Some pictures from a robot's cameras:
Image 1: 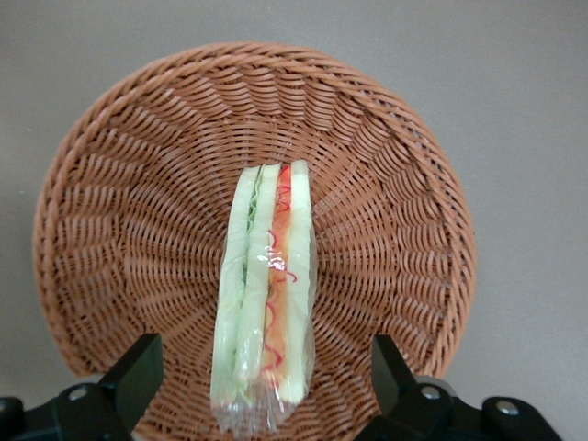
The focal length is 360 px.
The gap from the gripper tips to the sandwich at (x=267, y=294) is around 1.2 in.
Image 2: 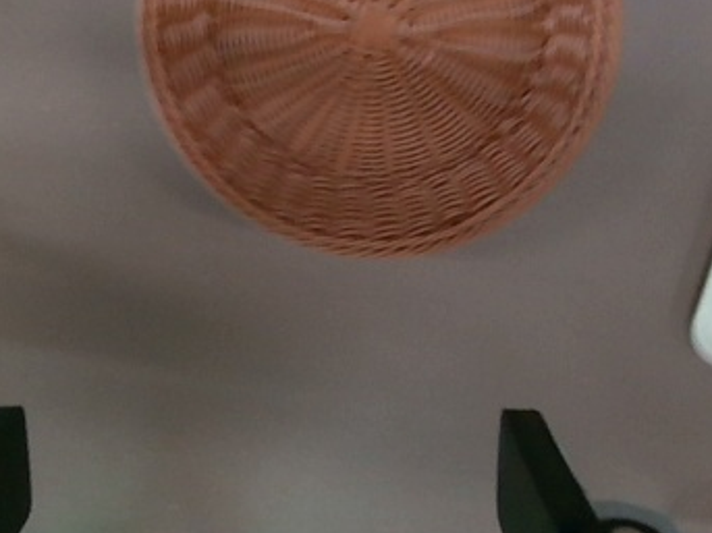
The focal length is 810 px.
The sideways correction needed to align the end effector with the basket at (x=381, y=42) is 1.9 in to the right.
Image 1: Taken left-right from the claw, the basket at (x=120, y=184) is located 4.6 in to the left.
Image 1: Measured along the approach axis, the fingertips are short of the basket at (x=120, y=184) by 4.4 in.
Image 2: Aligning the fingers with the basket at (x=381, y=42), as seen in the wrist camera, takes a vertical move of 2.7 in up.
